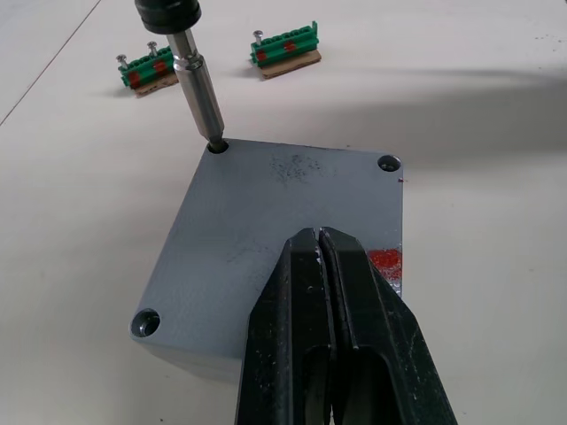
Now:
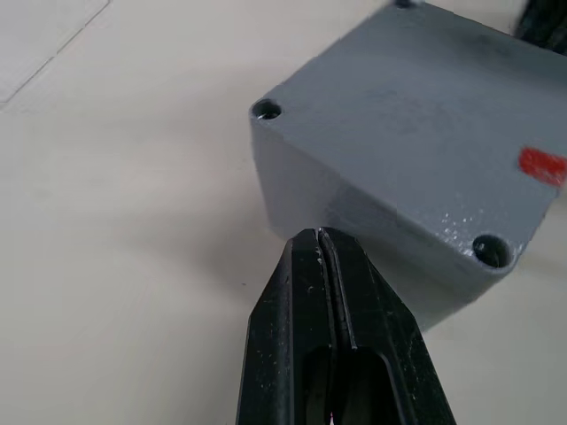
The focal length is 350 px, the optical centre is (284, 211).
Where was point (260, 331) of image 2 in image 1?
on the gripper
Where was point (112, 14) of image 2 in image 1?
[13, 130]
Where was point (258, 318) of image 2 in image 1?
on the gripper
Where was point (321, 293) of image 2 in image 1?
on the gripper
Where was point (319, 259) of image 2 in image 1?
on the gripper
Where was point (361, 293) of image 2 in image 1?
on the gripper
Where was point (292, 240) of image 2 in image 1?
on the gripper
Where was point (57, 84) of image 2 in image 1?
out of view
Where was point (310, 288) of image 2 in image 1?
on the gripper
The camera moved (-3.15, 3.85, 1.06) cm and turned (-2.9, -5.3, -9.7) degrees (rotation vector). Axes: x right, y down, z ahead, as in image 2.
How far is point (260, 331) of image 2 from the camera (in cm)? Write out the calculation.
In image 1: it moves with the camera, so can't triangulate
Estimated depth ≈ 6.2 cm
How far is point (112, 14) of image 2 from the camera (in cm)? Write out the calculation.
In image 1: (13, 130)
Lens distortion: too large to triangulate
Estimated depth ≈ 23.2 cm
